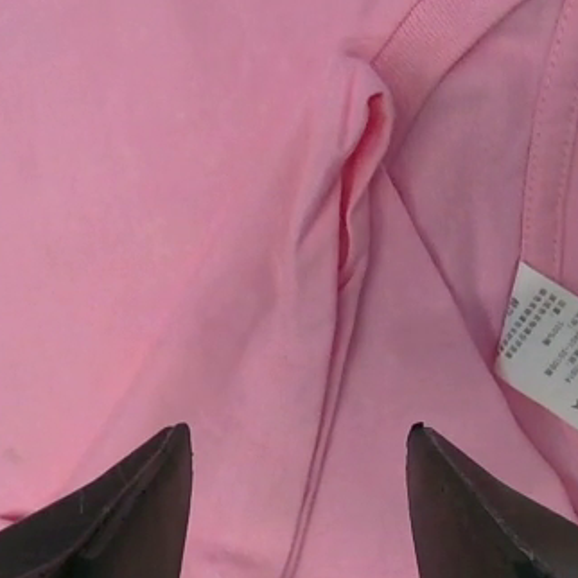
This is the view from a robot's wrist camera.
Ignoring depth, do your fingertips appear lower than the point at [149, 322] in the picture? yes
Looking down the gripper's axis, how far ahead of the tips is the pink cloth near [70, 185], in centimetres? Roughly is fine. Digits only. 10
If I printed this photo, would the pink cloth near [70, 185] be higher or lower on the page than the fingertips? higher
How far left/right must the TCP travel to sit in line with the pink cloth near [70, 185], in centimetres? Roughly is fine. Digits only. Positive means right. -7
